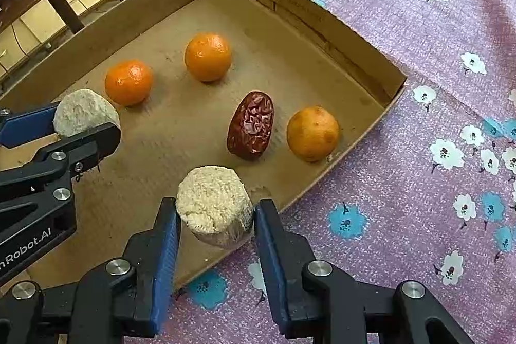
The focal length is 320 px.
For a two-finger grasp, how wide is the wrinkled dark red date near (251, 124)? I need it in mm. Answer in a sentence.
The span of the wrinkled dark red date near (251, 124) from edge to edge is 26 millimeters.
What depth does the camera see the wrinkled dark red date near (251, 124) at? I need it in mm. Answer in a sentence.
In this image, the depth of the wrinkled dark red date near (251, 124) is roughly 189 millimeters.
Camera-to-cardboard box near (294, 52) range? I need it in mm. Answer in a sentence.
Looking through the camera, the cardboard box near (294, 52) is about 237 millimeters away.
